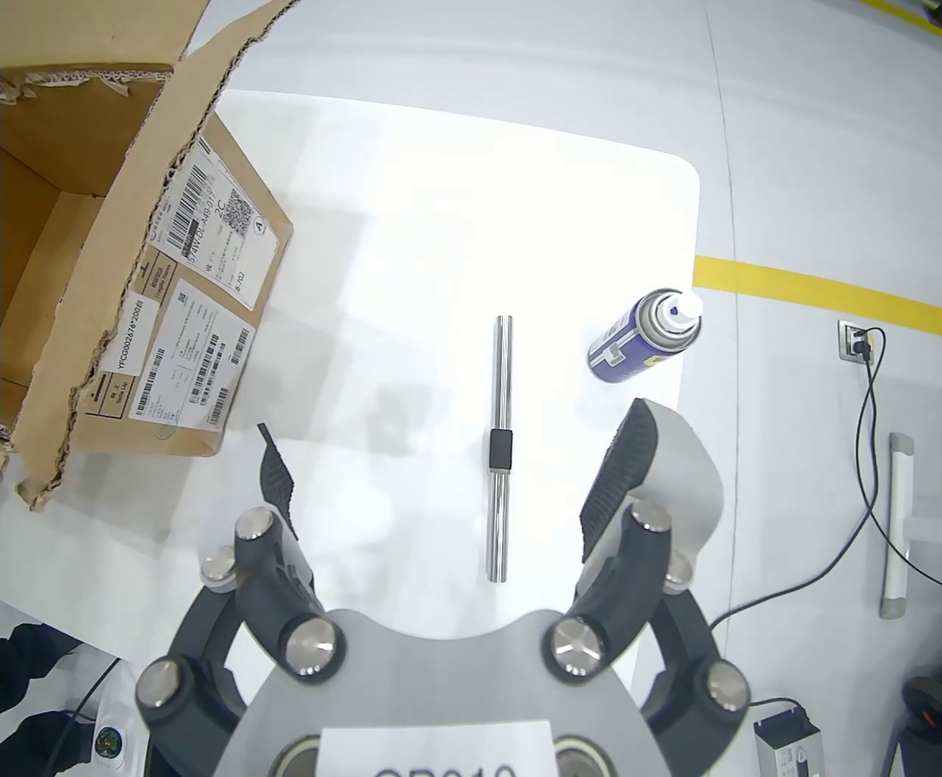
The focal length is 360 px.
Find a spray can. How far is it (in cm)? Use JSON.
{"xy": [641, 338], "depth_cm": 23.4}
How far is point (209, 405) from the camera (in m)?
0.29
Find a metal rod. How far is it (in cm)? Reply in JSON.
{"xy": [500, 381], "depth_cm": 31.2}
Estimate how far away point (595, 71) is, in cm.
112.9
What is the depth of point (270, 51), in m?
1.16
